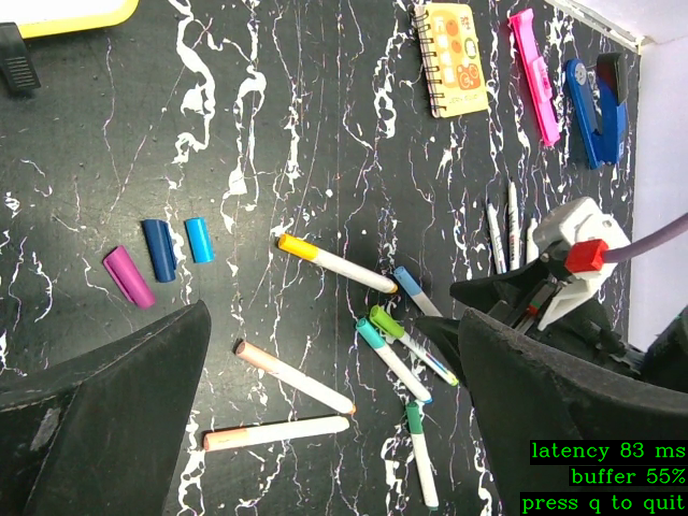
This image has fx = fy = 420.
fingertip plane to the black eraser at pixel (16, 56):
12.7 centimeters
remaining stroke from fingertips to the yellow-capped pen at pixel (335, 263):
14.1 centimeters
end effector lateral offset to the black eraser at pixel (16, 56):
Left by 15.7 centimeters
